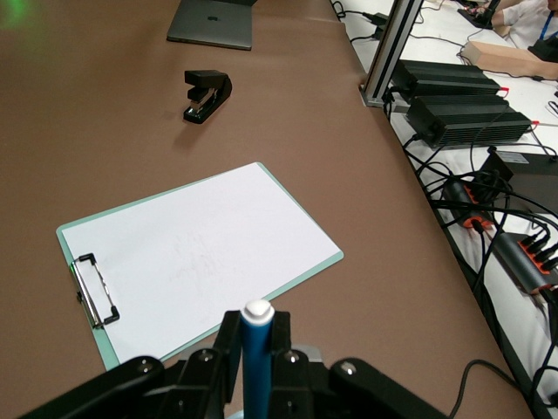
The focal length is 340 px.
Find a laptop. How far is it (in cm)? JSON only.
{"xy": [206, 22], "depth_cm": 91.6}
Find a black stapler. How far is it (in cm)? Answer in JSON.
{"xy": [212, 89], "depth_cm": 63.1}
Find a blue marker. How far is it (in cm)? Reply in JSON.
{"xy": [256, 316], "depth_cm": 15.2}
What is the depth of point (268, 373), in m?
0.159
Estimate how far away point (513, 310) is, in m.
0.465
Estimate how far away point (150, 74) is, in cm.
70.9
